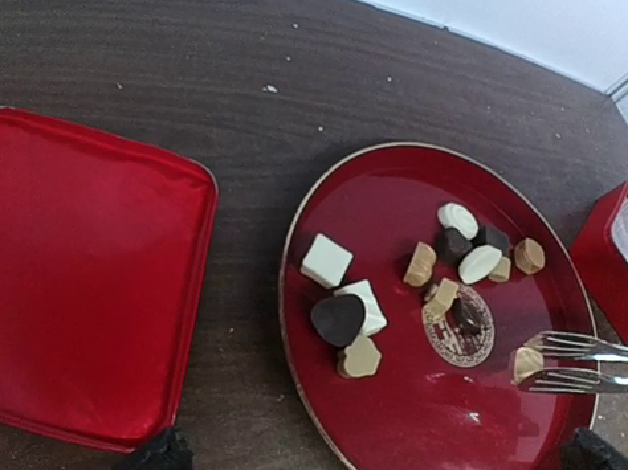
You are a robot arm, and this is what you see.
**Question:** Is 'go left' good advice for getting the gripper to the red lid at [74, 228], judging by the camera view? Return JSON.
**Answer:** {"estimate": "yes"}

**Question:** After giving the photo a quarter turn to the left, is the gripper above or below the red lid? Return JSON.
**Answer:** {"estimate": "above"}

